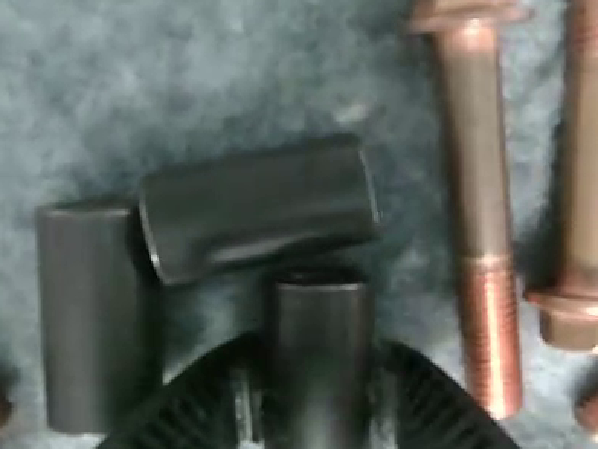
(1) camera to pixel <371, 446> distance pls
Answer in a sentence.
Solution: Seen from the camera, pixel <371, 446> lies at a depth of 10.5 centimetres.
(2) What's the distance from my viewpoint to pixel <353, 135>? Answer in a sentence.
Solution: The photo places pixel <353, 135> at a depth of 10.6 centimetres.
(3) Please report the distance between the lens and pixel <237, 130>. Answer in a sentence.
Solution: Seen from the camera, pixel <237, 130> lies at a depth of 11.0 centimetres.
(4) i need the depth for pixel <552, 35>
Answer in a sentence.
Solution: In this image, the depth of pixel <552, 35> is roughly 10.8 centimetres.
